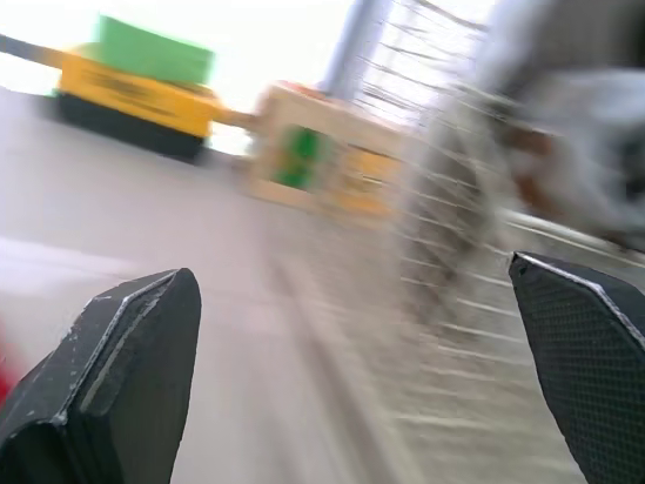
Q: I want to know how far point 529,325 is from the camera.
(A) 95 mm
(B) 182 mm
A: (A)
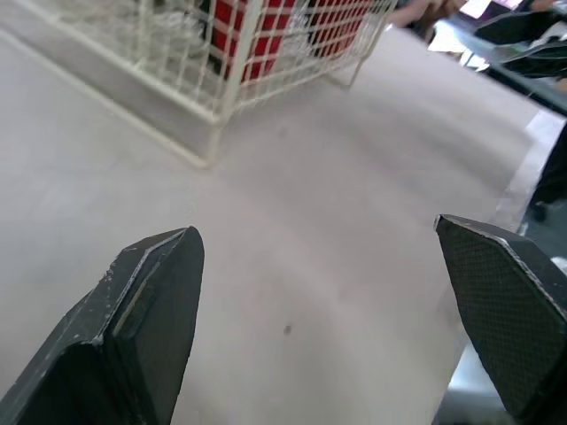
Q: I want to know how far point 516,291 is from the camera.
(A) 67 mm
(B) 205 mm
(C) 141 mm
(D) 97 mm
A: (A)
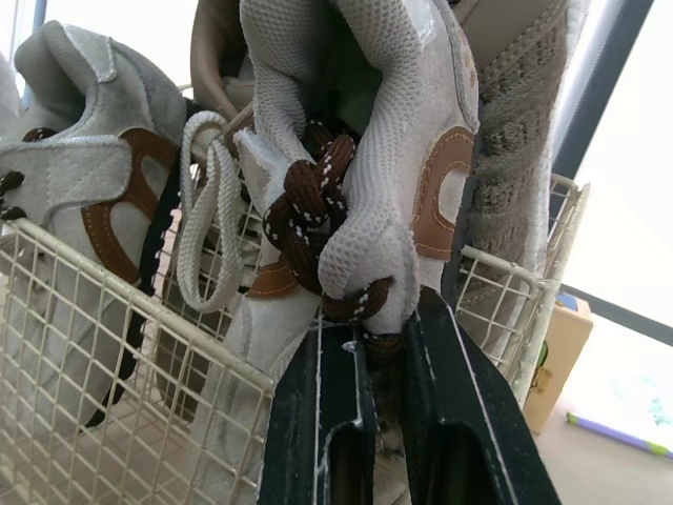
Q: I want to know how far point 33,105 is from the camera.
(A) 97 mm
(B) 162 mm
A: (B)
